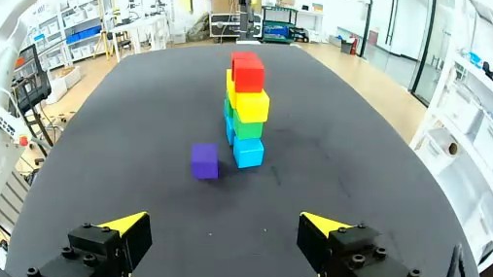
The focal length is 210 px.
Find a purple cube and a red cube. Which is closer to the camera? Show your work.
Purple cube: at (204, 155), depth ~ 23.2 cm
Red cube: at (248, 70), depth ~ 20.5 cm
Depths: 20.5 < 23.2
Closer to the camera: red cube
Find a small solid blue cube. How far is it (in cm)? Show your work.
Position in the image: (248, 150)
Edges: (248, 139), (248, 166)
Apparent size = 166 - 139 = 27 px
True size ~ 3.4 cm
Depth = focal length * true size / apparent size = 210 * 3.4 / 27 = 26.4 cm
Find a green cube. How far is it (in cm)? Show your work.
Position in the image: (246, 130)
Edges: (234, 124), (263, 124)
Apparent size = 263 - 234 = 29 px
True size ~ 3.3 cm
Depth = focal length * true size / apparent size = 210 * 3.3 / 29 = 23.9 cm
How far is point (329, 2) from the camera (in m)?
3.661
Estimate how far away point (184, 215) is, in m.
0.206
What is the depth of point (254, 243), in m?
0.183
